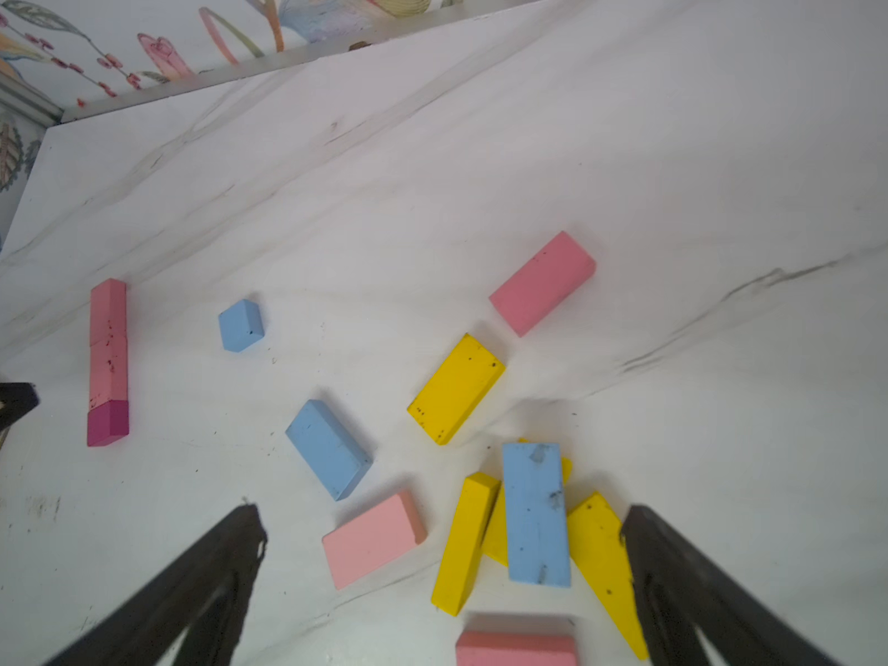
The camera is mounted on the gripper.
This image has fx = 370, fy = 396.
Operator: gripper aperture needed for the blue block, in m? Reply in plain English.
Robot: Roughly 0.029 m.
